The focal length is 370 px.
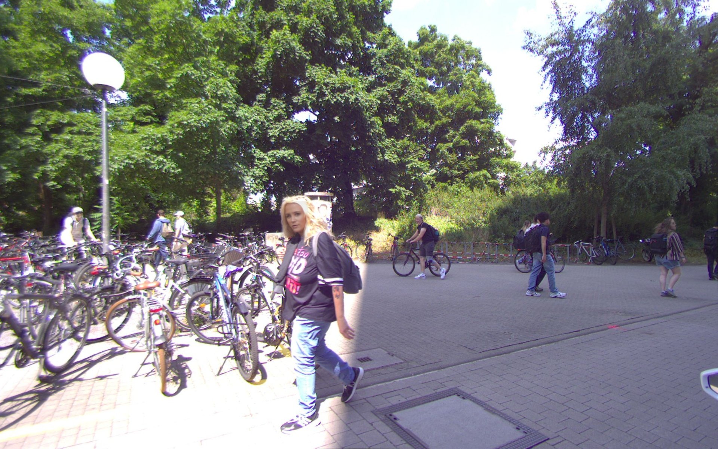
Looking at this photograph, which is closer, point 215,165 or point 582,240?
point 215,165

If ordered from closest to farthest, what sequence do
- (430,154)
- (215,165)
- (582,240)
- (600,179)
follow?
(215,165) → (600,179) → (582,240) → (430,154)

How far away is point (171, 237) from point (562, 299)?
10.3 m

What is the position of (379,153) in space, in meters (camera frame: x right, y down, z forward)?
(0.86, -3.57, 18.63)

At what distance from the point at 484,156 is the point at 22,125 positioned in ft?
92.0

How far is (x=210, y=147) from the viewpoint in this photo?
51.1 ft

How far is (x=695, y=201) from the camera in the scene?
22.0 metres

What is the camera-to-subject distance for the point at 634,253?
17512mm

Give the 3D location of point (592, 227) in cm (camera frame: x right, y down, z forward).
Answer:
(1075, 1, 1716)

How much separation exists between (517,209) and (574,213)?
319cm

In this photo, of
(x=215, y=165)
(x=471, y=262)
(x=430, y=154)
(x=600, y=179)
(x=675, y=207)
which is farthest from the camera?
(x=430, y=154)

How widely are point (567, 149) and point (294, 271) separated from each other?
17086 millimetres

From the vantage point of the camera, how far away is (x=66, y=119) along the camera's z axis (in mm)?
16321

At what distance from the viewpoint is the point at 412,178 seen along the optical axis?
833 inches

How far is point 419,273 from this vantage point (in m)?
10.5

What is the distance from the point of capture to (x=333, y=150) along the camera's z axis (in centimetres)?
1824

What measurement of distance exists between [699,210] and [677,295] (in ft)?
64.3

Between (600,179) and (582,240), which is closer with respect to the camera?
(600,179)

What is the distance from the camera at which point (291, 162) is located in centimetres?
1502

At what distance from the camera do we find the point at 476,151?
30.0 m

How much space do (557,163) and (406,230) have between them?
8572 millimetres

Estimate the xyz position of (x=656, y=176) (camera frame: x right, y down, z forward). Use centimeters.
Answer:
(1128, -189, 1412)

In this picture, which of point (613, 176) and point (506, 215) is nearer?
point (613, 176)
